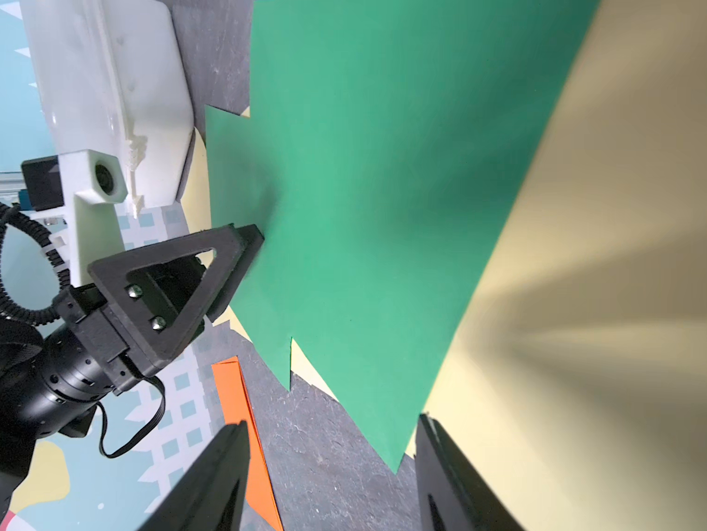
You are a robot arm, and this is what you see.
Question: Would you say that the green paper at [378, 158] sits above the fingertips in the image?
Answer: Yes

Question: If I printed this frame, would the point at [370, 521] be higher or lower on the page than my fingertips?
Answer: Lower

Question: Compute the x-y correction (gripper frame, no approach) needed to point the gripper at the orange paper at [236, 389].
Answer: Left by 4.8 inches / down by 9.0 inches

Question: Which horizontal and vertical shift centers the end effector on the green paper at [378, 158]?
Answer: Right by 0.8 inches / up by 2.7 inches

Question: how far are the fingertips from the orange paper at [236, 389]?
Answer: 14.0 inches

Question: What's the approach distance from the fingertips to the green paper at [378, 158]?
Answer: 3.0 inches

